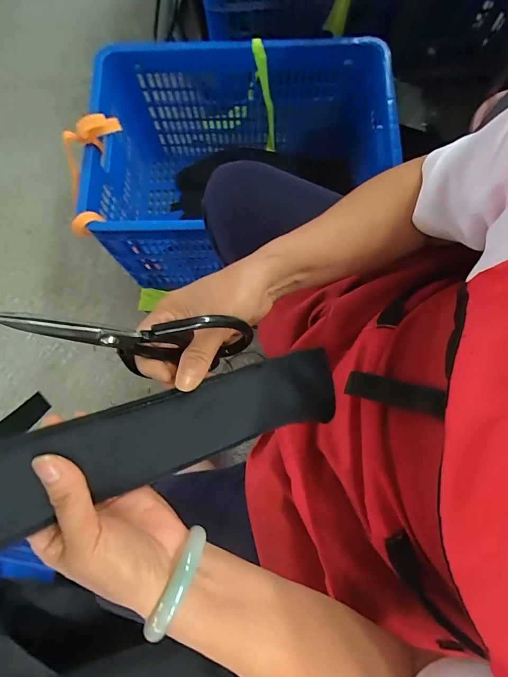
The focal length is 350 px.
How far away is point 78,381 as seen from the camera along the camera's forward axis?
0.872 m

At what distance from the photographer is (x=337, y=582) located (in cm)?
32.2

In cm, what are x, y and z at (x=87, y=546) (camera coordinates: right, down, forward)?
(-9.8, 12.3, 21.0)

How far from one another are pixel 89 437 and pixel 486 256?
32.3 centimetres

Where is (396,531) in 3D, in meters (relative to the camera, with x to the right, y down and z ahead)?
(0.127, 0.173, 0.317)

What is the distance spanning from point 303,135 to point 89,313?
703 mm

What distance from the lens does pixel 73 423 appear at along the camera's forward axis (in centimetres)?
23.3

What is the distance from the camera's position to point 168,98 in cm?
79.9

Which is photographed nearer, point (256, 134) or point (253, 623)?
point (253, 623)

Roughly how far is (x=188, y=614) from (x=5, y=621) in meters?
0.254

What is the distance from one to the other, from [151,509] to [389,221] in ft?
1.074

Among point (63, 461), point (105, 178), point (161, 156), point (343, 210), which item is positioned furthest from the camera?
point (161, 156)

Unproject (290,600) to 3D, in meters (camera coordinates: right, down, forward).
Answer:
(0.027, 0.192, 0.260)

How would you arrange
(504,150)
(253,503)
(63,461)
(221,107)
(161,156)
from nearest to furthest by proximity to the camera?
(63,461)
(504,150)
(253,503)
(221,107)
(161,156)

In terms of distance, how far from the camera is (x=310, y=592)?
28.2 centimetres

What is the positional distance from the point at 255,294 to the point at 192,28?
115.0 centimetres

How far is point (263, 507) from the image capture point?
383mm

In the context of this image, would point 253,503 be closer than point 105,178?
Yes

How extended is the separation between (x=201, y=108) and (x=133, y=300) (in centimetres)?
48.4

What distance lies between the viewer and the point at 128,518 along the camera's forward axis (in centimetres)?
25.0

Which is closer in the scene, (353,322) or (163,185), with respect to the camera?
(353,322)

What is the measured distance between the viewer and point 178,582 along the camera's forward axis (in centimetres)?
23.6

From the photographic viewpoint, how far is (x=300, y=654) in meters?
0.238
